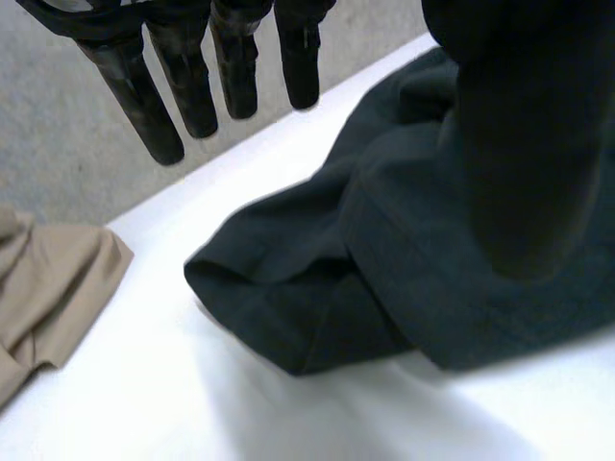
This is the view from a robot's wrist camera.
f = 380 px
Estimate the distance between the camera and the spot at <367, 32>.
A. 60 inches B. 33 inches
B. 33 inches
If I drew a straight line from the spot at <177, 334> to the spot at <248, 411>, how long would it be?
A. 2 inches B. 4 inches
B. 4 inches
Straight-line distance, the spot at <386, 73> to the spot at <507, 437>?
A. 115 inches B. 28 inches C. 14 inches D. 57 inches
B. 28 inches
